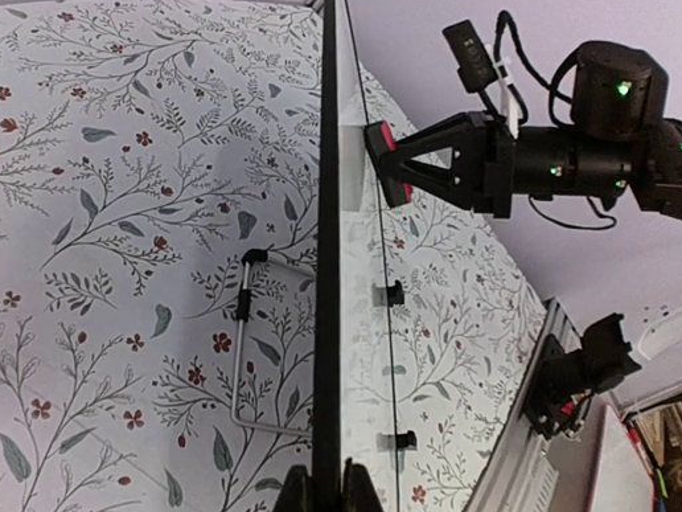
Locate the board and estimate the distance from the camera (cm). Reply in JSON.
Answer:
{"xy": [329, 207], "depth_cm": 12.7}

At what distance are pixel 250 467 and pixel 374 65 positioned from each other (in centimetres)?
73.1

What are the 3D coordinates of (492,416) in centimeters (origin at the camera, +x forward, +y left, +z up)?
(49.2, -18.0, -18.9)

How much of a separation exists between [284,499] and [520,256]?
798 mm

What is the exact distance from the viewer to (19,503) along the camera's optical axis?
186 millimetres

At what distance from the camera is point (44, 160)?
300 mm

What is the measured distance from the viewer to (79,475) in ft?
0.72

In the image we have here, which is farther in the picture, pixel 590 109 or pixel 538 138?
pixel 538 138

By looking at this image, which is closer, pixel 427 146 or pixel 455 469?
pixel 427 146

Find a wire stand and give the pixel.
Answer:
(239, 349)

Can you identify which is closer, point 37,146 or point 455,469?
point 37,146

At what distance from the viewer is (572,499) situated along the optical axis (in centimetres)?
51.5

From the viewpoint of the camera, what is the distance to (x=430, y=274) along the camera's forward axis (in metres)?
0.55

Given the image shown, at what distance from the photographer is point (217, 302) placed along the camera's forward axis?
345mm

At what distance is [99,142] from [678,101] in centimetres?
76.6

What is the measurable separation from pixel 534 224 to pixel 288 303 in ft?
1.79

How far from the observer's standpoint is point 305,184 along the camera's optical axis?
19.15 inches

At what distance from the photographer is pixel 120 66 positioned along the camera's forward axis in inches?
15.72

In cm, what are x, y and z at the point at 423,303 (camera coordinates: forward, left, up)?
(51.4, -9.6, -5.5)
